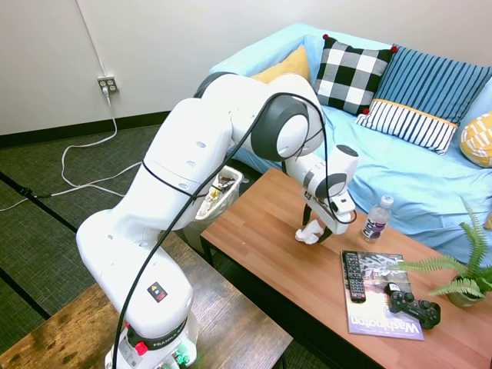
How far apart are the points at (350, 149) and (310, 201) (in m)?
0.238
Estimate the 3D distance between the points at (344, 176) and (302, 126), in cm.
41.1
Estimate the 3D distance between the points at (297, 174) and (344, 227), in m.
0.234
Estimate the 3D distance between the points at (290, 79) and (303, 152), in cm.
15.7
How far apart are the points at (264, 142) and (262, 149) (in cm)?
1.3
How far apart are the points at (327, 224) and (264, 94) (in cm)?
61.3
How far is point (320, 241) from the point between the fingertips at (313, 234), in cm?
5.1
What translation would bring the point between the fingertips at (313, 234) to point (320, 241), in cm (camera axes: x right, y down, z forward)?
1.4, 1.5, -5.0
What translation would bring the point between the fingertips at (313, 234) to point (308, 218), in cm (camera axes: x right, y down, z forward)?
-1.6, -5.3, 0.3
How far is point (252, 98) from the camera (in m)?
0.450
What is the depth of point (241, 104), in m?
0.456
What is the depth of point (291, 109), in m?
0.430
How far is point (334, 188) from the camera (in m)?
0.800
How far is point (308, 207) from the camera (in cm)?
102.8
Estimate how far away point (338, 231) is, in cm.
89.9
